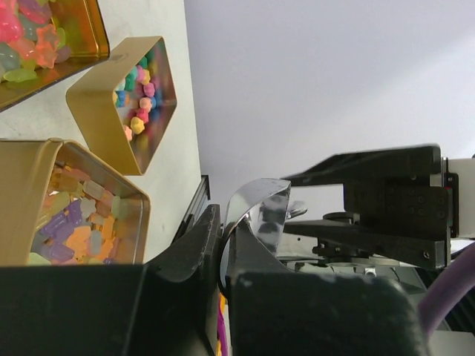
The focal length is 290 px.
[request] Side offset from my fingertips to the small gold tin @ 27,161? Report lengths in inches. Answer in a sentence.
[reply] It's 5.5 in left.
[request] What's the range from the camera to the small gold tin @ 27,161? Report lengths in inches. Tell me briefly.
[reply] Estimated at 7.8 in.
